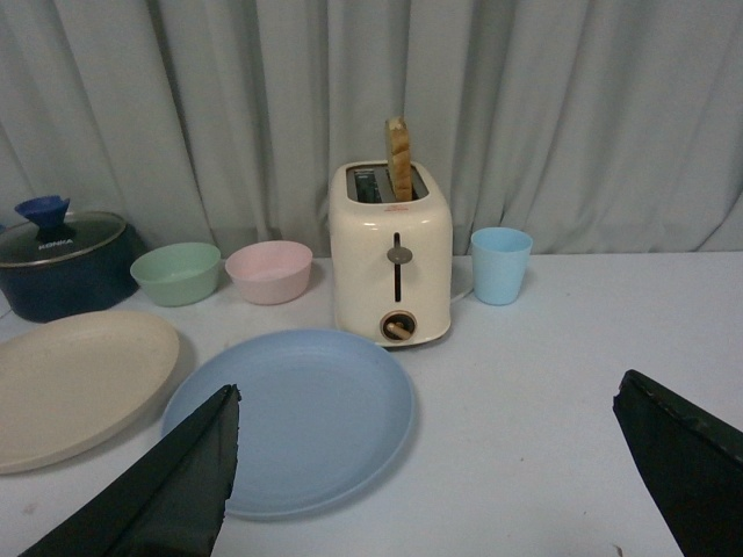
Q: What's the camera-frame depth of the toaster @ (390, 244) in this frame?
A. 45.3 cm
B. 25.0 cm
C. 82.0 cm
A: A.
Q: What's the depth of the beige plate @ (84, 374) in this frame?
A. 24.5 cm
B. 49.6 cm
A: B.
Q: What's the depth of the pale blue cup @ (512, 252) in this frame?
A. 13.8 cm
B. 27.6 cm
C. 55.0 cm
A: C.
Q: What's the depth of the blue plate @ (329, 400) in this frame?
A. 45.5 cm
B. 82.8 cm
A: A.
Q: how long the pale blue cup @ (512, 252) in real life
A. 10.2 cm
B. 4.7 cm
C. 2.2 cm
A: A.
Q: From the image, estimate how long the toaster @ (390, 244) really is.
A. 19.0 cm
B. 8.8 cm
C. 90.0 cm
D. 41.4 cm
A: A.
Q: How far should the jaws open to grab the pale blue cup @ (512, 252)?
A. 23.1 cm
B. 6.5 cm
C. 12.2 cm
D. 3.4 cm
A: B.
